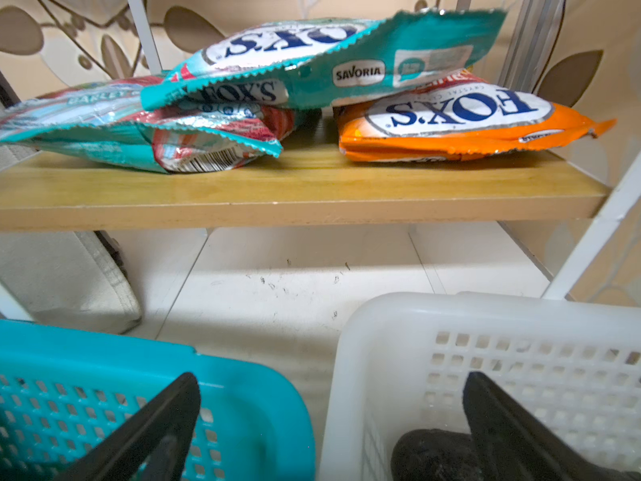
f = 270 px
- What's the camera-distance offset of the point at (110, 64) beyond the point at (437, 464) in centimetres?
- 27.0 centimeters
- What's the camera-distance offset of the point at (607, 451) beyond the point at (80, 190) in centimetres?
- 2.8 centimeters
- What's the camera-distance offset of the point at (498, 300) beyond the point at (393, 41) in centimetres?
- 4.0 centimeters
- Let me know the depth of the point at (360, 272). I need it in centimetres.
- 30.9 centimeters
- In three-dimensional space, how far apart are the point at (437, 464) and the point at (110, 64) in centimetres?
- 57.8 centimeters
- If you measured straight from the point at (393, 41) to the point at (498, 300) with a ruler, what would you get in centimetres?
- 12.7 centimeters
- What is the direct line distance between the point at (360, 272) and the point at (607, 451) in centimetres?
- 21.4 centimeters
